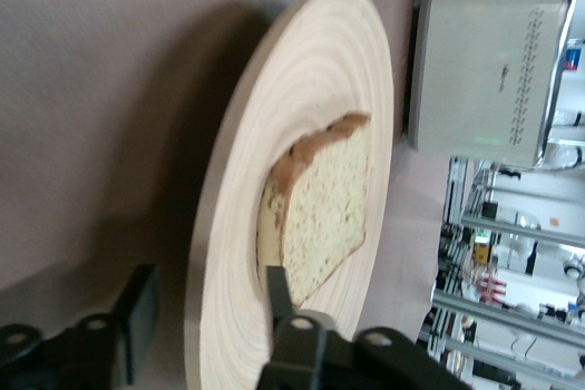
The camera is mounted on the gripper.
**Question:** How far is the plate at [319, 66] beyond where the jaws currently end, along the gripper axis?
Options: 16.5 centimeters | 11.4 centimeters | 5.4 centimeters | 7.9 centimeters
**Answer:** 11.4 centimeters

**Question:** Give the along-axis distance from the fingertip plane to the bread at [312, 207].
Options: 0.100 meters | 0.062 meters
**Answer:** 0.100 meters

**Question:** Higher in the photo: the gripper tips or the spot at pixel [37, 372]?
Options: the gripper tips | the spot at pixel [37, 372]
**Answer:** the gripper tips

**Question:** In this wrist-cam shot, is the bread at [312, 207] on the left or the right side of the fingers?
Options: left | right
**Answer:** right

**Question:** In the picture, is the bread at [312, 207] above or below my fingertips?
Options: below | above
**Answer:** above

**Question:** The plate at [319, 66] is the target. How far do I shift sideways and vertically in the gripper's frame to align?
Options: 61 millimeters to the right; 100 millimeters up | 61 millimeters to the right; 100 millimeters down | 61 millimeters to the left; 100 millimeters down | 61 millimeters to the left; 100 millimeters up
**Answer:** 61 millimeters to the right; 100 millimeters up

